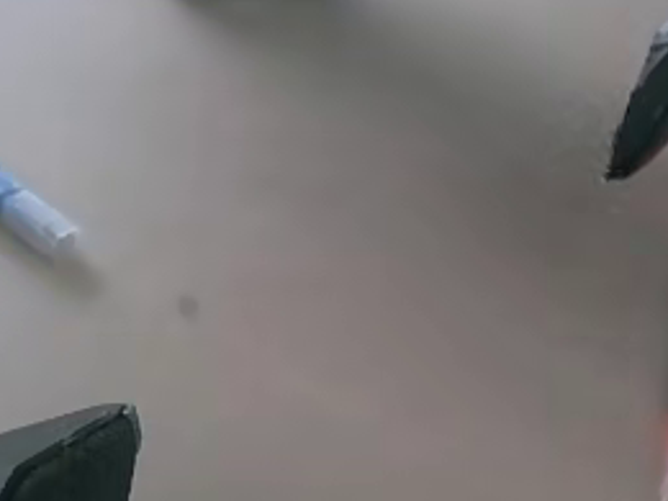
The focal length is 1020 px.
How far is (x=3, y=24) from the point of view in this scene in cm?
34.3

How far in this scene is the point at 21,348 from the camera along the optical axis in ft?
0.753

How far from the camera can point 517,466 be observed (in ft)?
0.733

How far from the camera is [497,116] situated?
342mm

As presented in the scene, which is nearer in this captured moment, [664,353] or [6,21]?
[664,353]

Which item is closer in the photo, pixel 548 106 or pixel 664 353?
pixel 664 353

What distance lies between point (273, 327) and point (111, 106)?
0.105 metres

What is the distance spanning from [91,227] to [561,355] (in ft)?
0.410

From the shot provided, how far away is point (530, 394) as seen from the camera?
0.242 metres

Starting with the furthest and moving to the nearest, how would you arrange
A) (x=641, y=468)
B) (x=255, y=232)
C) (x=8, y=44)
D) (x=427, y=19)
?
(x=427, y=19)
(x=8, y=44)
(x=255, y=232)
(x=641, y=468)

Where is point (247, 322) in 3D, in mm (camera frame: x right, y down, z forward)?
(-20, 18, 247)

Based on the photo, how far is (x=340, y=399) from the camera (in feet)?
0.757

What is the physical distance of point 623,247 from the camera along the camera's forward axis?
294 mm

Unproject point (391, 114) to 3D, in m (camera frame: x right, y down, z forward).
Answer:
(0.019, -0.043, 0.334)

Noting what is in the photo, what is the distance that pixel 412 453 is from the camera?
221mm

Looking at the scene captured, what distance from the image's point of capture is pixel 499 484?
21.8cm

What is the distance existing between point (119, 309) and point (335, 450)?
2.53 inches

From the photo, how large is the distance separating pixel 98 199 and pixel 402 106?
11.0 cm

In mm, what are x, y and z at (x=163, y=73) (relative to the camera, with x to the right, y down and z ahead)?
(-54, -55, 334)

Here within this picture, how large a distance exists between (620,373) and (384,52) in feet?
0.530

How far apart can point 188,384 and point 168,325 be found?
20mm

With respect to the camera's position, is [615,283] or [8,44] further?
[8,44]

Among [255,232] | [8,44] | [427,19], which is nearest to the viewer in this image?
[255,232]
